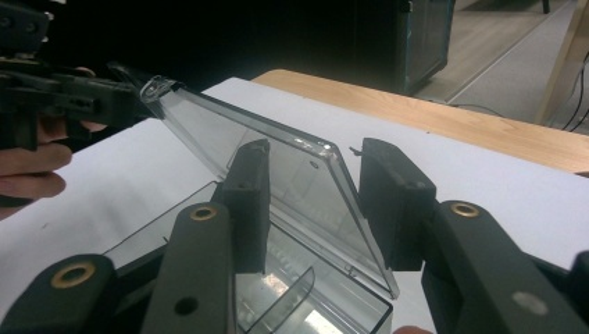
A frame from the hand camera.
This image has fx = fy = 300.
Operator: What is the true 3D distance from the point at (495, 73) to the point at (356, 48)?
Robot: About 106.4 centimetres.
Operator: Distance of the point at (259, 224) relative to the point at (253, 290)?
Robot: About 17.5 centimetres.
Operator: Estimate the distance from the camera to the point at (259, 224).
Robot: About 7.4 centimetres.
Operator: What's the range from the camera to the point at (356, 48)?
Robot: About 135.0 centimetres.
Operator: For the log: distance between the point at (167, 181) and the point at (579, 244)?
Robot: About 38.3 centimetres.
